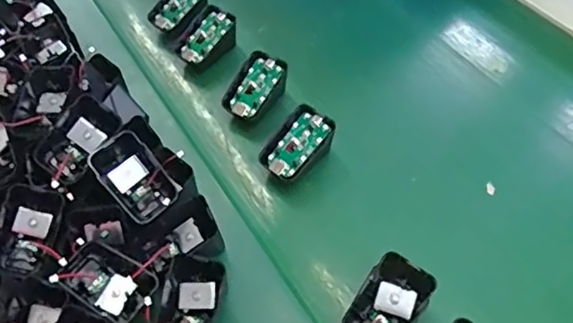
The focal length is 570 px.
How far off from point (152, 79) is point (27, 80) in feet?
0.462

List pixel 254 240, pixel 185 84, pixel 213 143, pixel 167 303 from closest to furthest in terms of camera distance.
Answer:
pixel 167 303, pixel 254 240, pixel 213 143, pixel 185 84

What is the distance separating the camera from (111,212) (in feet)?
1.437

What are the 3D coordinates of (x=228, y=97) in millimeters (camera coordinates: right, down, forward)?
(-57, -62, 549)

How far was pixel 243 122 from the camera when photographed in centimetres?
55.6

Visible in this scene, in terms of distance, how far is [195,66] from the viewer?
23.67 inches

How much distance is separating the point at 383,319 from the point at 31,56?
412 mm

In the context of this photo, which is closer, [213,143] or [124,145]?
[124,145]

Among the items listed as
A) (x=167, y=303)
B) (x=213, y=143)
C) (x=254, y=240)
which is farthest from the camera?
(x=213, y=143)

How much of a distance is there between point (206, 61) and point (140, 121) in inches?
4.98

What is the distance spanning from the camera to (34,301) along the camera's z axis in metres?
0.431

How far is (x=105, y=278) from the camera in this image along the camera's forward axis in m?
0.433

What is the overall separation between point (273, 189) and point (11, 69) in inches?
9.97

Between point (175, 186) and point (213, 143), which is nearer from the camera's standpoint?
point (175, 186)

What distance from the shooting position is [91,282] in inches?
16.81

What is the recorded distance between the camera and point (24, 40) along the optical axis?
55.2cm

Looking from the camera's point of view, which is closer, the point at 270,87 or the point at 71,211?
the point at 71,211

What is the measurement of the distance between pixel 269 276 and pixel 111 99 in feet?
0.707

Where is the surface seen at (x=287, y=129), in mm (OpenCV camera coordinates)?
(0, -29, 513)

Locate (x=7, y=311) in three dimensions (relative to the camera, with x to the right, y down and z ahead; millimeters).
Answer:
(-209, 112, 421)

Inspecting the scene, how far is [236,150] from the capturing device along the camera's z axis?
0.536 meters

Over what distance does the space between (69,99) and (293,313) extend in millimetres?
251

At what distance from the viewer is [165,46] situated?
63.6 centimetres
